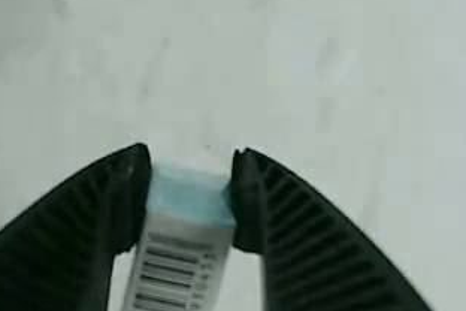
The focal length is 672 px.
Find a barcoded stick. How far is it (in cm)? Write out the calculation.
Location: (169, 277)
Opposite edges: (126, 289), (213, 310)
Size in the image = √((213 - 126)² + (310 - 289)²) = 89 px
Real size ≈ 1.7 cm
Depth = focal length · real size / size in the image = 672 · 1.7 / 89 = 12.8 cm
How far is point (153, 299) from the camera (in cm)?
13.1
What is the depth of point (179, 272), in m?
0.128
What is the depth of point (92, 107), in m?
0.257
